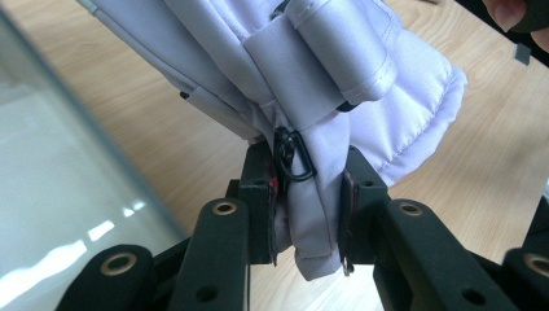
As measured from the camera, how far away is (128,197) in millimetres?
202

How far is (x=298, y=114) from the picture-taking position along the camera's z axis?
8.1cm

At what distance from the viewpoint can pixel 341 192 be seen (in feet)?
0.291

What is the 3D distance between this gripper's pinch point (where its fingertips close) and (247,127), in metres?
0.029

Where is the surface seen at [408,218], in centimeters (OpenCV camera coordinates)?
(3.3, 1.5, 6.7)

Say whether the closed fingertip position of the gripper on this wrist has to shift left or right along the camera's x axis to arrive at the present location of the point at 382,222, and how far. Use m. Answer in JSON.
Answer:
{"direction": "right", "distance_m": 0.018}

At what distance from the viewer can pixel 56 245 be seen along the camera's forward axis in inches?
7.03

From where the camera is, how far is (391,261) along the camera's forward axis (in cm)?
7.0

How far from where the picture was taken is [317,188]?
87 mm

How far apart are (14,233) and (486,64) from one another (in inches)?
20.87

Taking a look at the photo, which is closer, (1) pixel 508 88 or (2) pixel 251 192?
(2) pixel 251 192

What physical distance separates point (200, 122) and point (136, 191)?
3.01 inches

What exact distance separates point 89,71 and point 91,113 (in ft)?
0.146

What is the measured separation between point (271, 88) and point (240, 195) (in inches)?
1.24

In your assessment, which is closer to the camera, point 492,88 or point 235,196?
point 235,196

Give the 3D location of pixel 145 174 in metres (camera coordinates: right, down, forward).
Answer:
(-0.097, 0.015, 0.213)

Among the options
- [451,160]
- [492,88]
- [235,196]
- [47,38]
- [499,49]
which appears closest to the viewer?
[235,196]

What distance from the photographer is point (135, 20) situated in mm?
84

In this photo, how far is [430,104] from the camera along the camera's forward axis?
4.96 inches

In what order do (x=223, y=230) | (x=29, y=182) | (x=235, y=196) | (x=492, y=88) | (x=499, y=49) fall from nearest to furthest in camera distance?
1. (x=223, y=230)
2. (x=235, y=196)
3. (x=29, y=182)
4. (x=492, y=88)
5. (x=499, y=49)

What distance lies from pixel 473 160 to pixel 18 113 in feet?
1.364

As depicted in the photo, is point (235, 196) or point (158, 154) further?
point (158, 154)

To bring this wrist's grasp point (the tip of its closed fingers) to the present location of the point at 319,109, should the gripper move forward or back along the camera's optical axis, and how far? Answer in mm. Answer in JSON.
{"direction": "back", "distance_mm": 31}

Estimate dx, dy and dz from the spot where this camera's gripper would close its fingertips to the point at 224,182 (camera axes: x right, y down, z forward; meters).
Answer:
(-0.049, 0.015, 0.111)

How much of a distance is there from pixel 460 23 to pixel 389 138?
42.5cm

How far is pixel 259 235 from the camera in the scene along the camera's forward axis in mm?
81

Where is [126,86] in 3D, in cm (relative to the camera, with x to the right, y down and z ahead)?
(-12.9, -6.1, 24.5)
